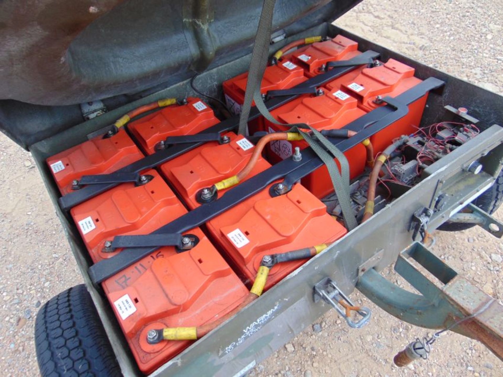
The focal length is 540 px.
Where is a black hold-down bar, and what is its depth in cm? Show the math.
Position in the image: (270, 178)
Edges: (91, 278), (443, 82)
Apparent size = sqrt((443 - 91)^2 + (278 - 82)^2) = 403 px
Real size ≈ 103.0 cm
Depth = focal length * real size / apparent size = 540 * 103.0 / 403 = 138.0 cm
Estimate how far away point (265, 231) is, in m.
1.25
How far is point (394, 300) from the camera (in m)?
1.22
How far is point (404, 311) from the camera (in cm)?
121.0
